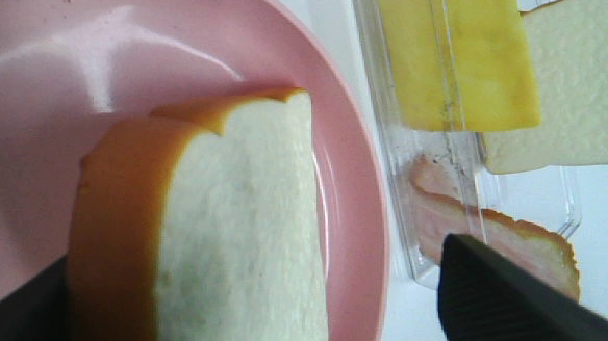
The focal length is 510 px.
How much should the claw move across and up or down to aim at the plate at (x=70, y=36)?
63mm left, then 45mm up
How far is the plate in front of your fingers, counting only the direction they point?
approx. 64mm
